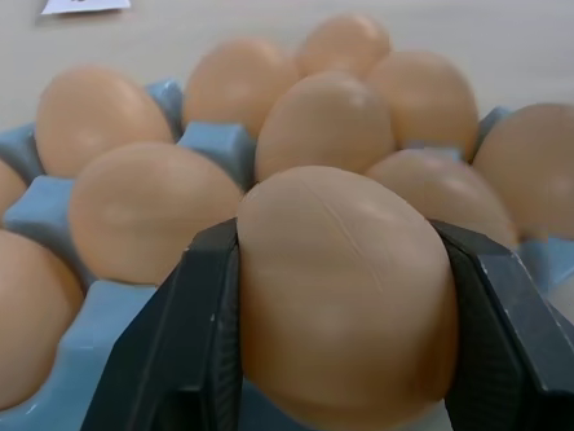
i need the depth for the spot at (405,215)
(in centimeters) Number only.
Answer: 8.5
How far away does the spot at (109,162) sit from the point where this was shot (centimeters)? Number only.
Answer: 12.2
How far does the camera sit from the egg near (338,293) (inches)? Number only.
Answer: 3.0
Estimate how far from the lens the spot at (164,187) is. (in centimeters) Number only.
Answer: 11.8
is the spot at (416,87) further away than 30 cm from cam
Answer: No
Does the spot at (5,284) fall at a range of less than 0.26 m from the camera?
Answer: Yes
